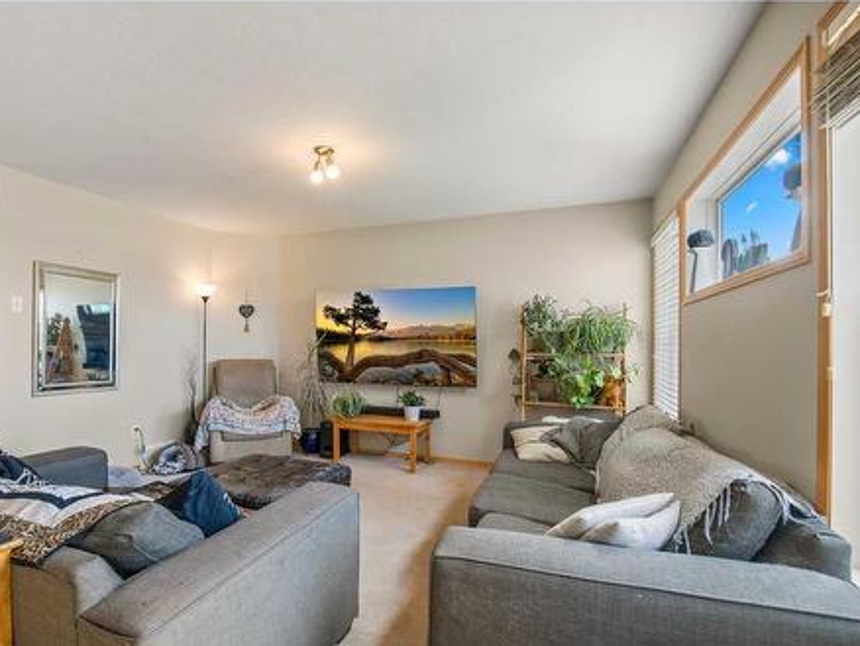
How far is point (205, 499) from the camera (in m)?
1.41
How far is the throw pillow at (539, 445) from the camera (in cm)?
301.6
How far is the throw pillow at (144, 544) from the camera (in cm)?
110.8
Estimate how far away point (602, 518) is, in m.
1.36
